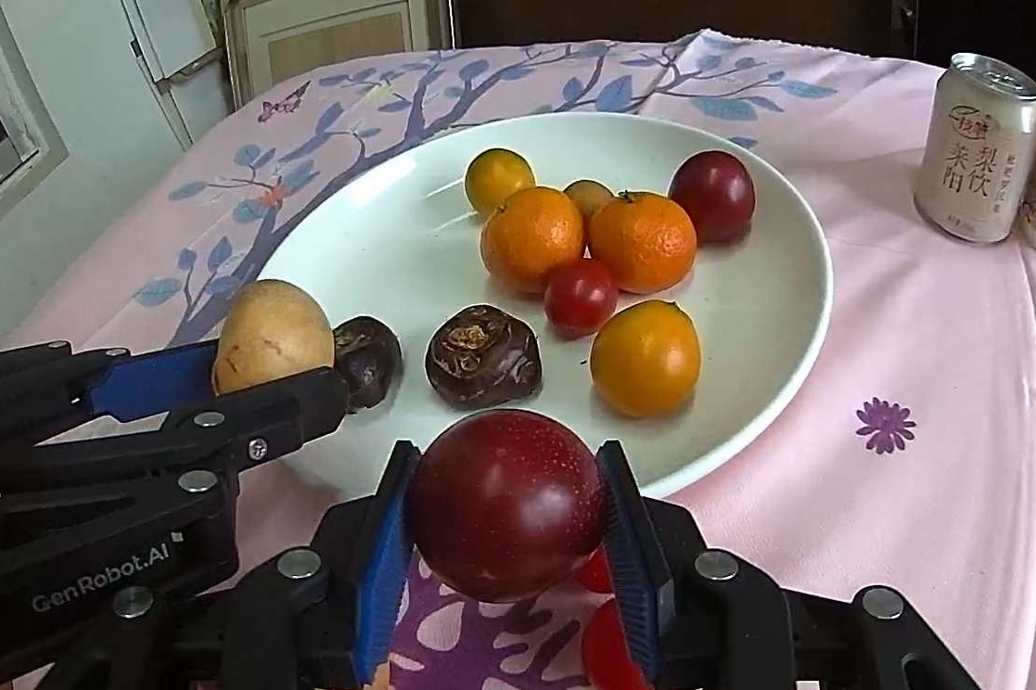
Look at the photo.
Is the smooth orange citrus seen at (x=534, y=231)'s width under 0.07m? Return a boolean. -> true
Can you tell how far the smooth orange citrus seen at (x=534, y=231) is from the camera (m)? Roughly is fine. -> around 0.23m
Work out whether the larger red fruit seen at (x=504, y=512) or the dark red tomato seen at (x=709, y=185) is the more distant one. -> the dark red tomato
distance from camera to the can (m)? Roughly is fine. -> around 0.21m
